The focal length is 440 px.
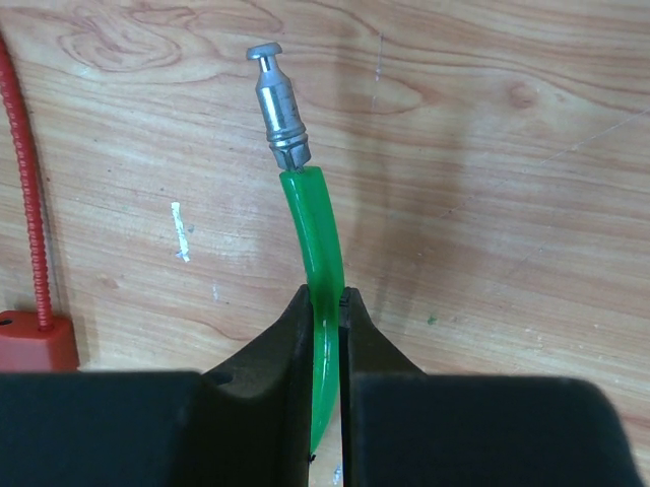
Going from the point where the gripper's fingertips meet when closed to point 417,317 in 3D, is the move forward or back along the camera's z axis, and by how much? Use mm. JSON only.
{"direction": "forward", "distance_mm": 25}

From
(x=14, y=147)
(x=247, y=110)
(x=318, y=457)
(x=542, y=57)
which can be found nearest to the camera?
(x=318, y=457)

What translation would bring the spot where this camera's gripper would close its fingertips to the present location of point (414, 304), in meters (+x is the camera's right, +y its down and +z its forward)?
(0.033, 0.006, 0.023)

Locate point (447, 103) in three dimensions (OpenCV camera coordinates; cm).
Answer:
(4.0, -4.6, 14.1)

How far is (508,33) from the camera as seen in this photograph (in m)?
0.129

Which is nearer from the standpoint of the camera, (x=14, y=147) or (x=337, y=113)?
(x=337, y=113)

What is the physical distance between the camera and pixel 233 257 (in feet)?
0.594

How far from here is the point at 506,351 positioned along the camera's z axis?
6.81 inches

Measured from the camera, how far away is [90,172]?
179 mm

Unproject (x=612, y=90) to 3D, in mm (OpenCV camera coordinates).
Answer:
(89, -47, 129)

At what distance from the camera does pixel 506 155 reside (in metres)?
0.143

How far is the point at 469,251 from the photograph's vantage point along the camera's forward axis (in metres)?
0.159

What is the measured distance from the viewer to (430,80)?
13.9 centimetres

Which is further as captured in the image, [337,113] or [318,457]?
[337,113]

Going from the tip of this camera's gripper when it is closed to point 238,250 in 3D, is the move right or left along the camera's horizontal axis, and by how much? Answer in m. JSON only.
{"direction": "left", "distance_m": 0.037}

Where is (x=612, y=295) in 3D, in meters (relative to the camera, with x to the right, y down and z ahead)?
(0.106, 0.019, 0.155)

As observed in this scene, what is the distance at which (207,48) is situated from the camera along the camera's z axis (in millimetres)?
150

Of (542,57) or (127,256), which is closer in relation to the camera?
(542,57)

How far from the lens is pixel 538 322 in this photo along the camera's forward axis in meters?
0.165

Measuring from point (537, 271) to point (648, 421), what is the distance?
8.5 centimetres

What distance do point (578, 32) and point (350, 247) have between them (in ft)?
0.333

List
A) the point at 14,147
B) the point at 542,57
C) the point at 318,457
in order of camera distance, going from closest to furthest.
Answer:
the point at 318,457 < the point at 542,57 < the point at 14,147

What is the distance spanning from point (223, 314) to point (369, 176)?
0.089m

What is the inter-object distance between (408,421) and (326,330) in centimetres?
8.8

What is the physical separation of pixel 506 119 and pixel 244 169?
0.094m

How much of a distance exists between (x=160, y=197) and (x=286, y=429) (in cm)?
13.8

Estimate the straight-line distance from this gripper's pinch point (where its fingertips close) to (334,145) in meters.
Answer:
0.053
